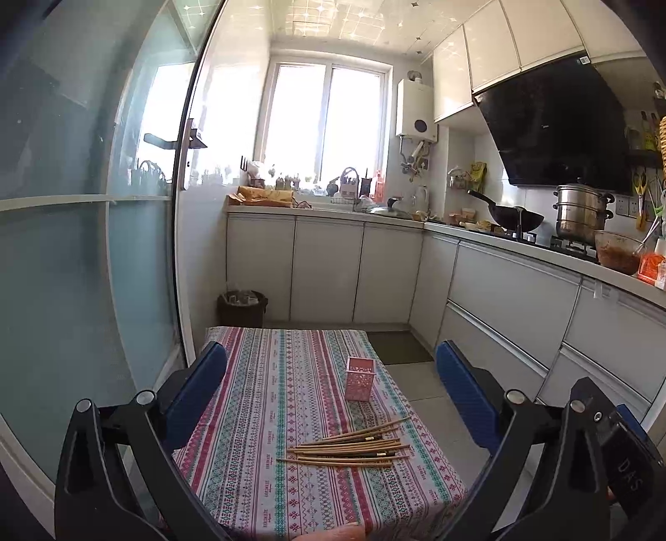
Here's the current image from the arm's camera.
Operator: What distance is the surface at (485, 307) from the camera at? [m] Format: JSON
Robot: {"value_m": 0.97}
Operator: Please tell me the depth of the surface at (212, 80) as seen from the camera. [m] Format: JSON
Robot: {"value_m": 0.67}
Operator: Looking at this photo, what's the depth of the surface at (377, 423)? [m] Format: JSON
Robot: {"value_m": 0.55}
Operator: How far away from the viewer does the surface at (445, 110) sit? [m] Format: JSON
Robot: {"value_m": 1.44}
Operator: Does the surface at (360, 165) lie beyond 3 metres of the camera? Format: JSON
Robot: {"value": false}
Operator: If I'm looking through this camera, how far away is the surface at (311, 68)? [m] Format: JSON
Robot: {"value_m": 1.77}
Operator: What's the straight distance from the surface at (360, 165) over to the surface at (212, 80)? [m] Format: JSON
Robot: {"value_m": 1.53}
